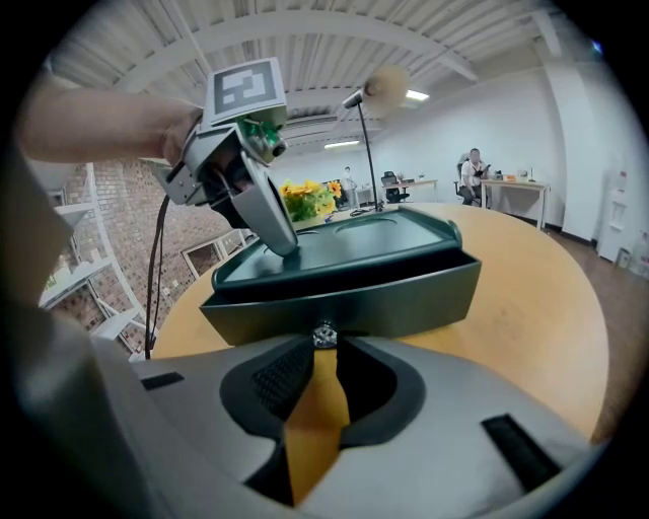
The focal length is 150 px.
At which pixel can you see a small metal knob, and how far away, in feet?
(325, 334), 0.3 ft

